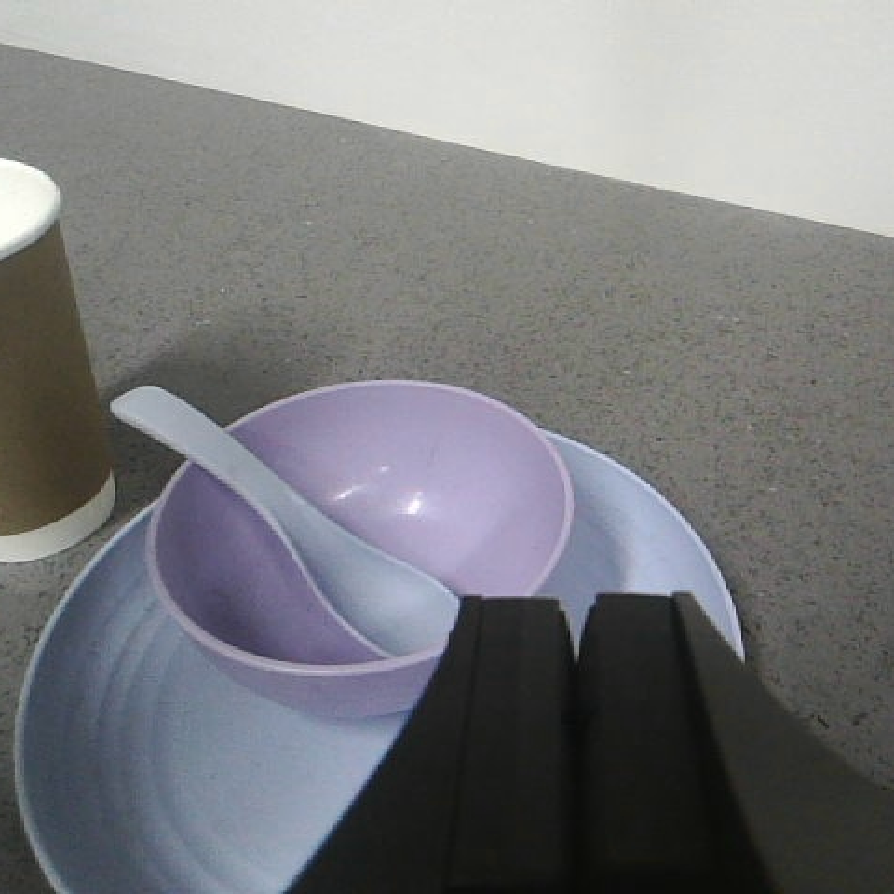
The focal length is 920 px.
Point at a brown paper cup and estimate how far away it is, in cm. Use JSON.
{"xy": [27, 373], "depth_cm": 31.4}
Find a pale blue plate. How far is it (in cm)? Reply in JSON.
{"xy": [110, 764], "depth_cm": 28.2}
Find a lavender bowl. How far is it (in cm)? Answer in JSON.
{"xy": [373, 531], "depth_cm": 35.4}
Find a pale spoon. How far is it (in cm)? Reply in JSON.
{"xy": [306, 541], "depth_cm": 32.2}
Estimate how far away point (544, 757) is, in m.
0.080
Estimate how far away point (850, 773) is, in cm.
7.6
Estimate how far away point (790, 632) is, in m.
0.345
